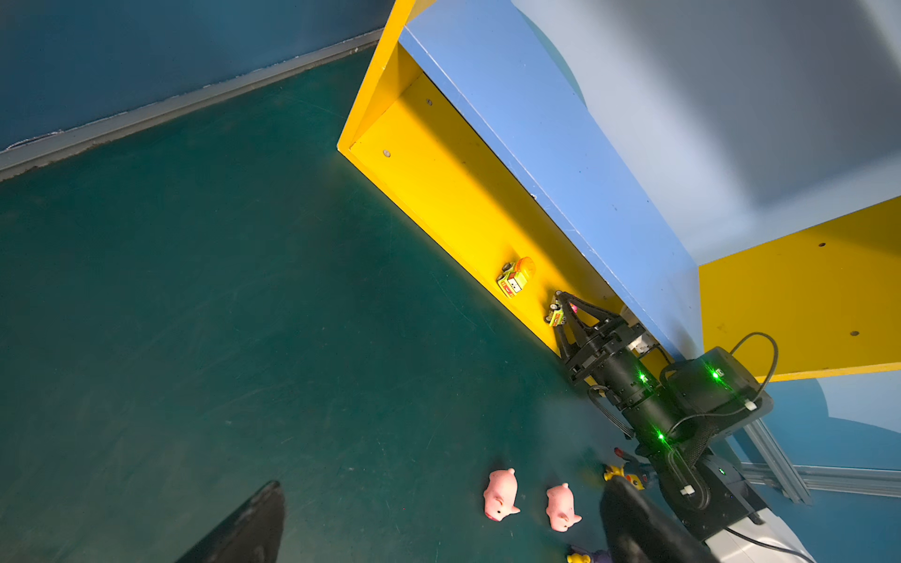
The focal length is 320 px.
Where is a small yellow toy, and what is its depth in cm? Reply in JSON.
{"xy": [517, 272], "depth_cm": 39.2}
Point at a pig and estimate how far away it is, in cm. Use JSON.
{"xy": [499, 495], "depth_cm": 32.2}
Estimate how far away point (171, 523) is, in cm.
20.2
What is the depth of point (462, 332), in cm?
37.2
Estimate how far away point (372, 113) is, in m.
0.331
